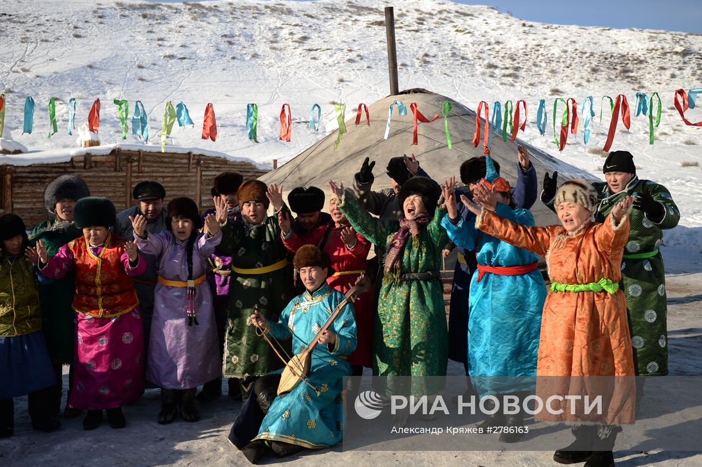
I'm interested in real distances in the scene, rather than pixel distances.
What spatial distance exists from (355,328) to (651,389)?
213 centimetres

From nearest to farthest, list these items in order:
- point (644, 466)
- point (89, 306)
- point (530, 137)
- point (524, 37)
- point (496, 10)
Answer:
point (644, 466), point (89, 306), point (530, 137), point (524, 37), point (496, 10)

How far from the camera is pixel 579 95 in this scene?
25959 millimetres

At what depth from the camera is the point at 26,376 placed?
3531 mm

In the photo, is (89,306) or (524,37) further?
(524,37)

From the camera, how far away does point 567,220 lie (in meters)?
2.98

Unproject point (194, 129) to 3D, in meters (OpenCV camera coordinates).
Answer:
(-5.31, -3.51, 22.10)

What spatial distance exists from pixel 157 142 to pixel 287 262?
16528mm

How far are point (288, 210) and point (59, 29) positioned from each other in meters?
31.2

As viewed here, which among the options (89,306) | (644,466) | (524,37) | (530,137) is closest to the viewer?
(644,466)

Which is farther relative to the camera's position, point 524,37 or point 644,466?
point 524,37

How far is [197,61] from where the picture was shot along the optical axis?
93.1ft

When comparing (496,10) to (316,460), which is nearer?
(316,460)

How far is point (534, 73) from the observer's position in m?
28.8

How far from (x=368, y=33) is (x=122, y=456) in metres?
31.9

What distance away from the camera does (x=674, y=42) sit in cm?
3192

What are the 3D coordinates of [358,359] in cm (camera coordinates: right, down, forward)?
(4, 75, 391)

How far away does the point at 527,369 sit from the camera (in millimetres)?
3464

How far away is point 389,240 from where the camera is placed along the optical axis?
374cm

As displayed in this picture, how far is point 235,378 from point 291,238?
2.90 feet

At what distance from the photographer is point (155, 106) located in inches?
907

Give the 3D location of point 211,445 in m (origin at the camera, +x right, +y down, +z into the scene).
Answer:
(-0.73, 1.11, 3.45)

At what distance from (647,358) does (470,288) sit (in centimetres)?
102
